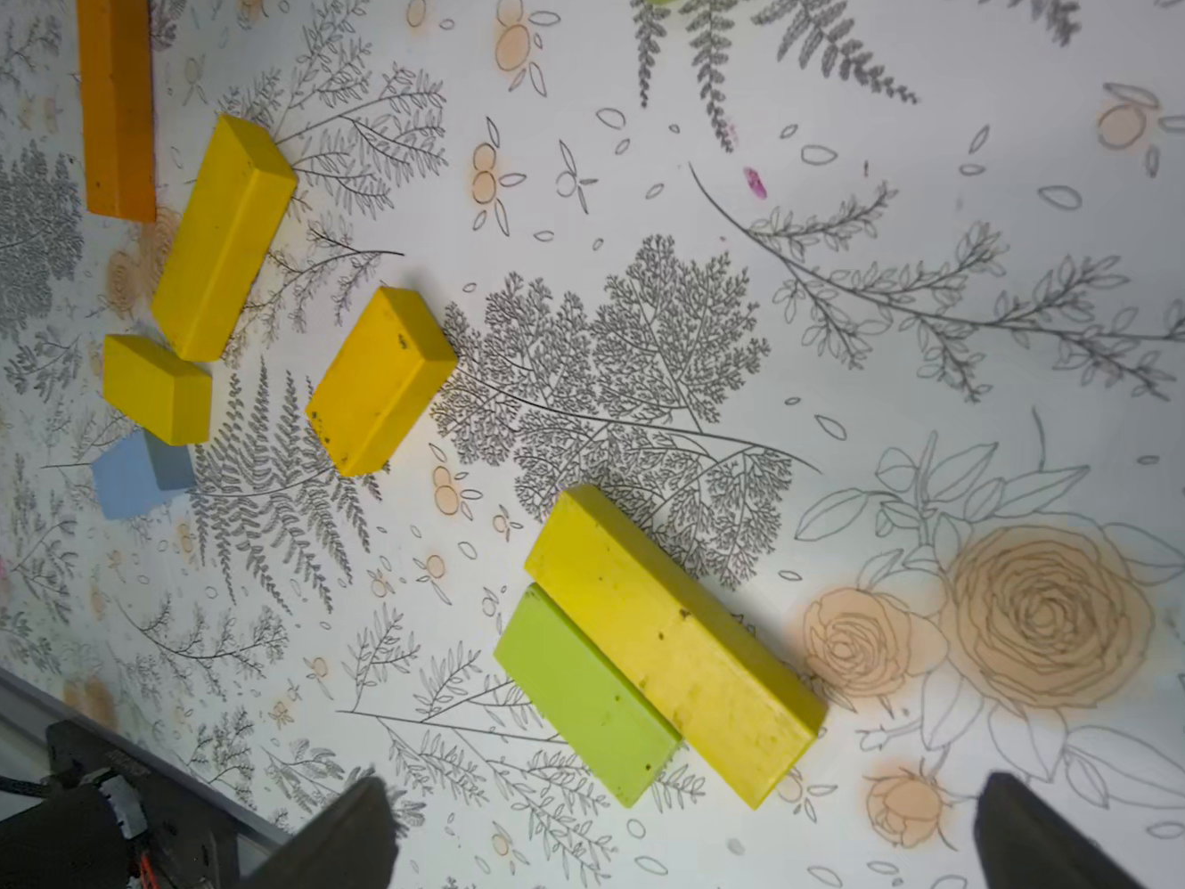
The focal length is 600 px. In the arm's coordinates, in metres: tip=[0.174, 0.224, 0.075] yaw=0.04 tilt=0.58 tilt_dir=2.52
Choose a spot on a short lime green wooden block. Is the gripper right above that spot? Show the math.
Short lime green wooden block: at (606, 720)
Going straight down, the gripper lands at: (799, 650)
Gap right in the picture ≈ -0.050 m
Gap up in the picture ≈ -0.023 m
Picture right, in the arm's axes = (cos(yaw), sin(yaw)) = (cos(0.04), sin(0.04)) = (0.999, 0.040)
Picture up, in the arm's axes = (-sin(yaw), cos(yaw)) = (-0.040, 0.999)
Move = gap right × picture right + gap up × picture up = -0.050 × (0.999, 0.040) + (-0.023) × (-0.040, 0.999) = (-0.049, -0.025) m
Target = tip + move = (0.174, 0.224) + (-0.049, -0.025) = (0.125, 0.199) m
Length of the move = √((-0.049)² + (-0.025)²) = 0.055 m
Lined up (within 0.02 m)? 0.055 ≥ 0.02, so no
